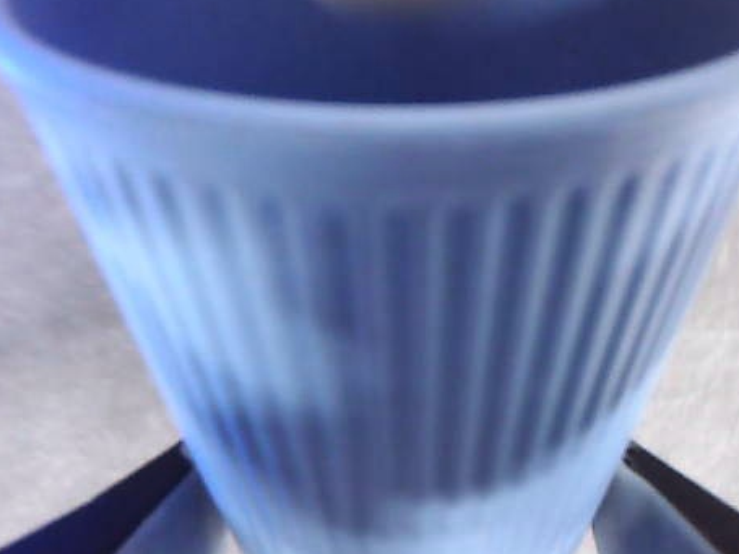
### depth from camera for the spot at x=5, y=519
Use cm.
It's roughly 19.4 centimetres from the lens.

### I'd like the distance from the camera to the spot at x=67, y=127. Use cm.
Depth: 6.3 centimetres.

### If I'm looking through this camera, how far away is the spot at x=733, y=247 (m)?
0.303 metres.

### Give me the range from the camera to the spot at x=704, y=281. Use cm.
About 30.4 centimetres from the camera.

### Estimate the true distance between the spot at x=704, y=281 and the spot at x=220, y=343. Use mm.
My estimate is 281 millimetres.

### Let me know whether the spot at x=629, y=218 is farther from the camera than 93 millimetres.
no

